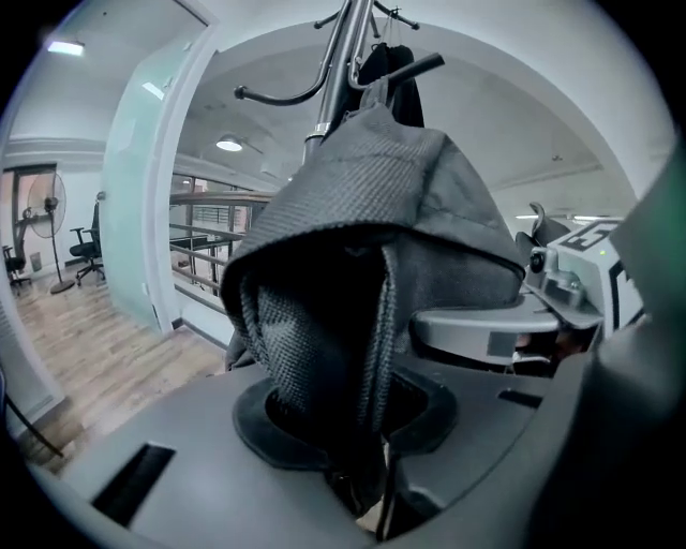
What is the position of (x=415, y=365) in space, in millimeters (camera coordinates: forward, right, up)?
(73, 38, -48)

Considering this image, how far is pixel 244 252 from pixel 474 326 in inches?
4.74

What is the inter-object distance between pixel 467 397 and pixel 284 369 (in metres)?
0.074

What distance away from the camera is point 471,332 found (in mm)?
74

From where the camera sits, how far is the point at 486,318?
73 millimetres

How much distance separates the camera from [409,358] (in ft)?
0.263

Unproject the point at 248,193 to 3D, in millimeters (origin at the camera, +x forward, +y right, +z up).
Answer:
(695, -464, 390)

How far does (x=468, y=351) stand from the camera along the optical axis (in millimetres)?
74

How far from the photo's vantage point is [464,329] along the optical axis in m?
0.077

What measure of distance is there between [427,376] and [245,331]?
0.282ft

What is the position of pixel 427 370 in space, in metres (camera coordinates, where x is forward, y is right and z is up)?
(0.065, 0.041, -0.047)

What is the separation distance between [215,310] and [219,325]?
16.4 cm

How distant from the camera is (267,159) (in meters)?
3.550

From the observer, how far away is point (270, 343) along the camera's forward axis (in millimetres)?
64

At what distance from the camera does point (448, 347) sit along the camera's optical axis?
83mm

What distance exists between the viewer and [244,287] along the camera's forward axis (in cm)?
6.5
